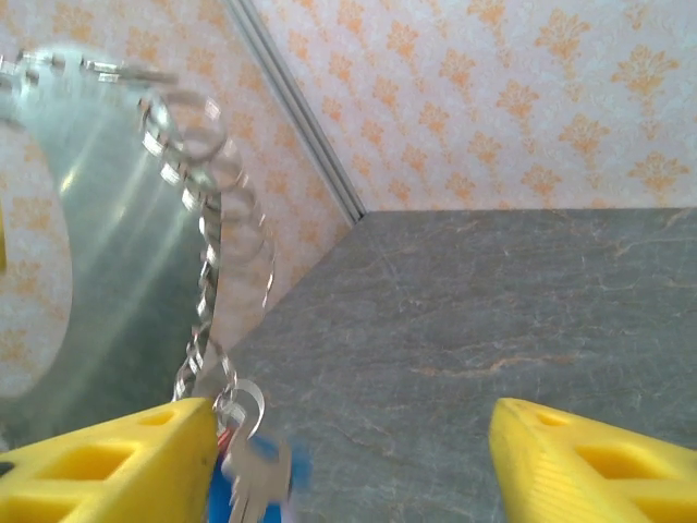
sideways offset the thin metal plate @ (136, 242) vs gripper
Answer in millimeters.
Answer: 75 mm to the left.
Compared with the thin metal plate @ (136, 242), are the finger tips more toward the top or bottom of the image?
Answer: Bottom.
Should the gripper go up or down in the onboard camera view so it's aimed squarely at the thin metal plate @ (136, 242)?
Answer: Up.
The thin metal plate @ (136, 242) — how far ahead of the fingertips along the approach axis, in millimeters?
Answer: 66 mm.
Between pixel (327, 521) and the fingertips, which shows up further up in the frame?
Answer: The fingertips.
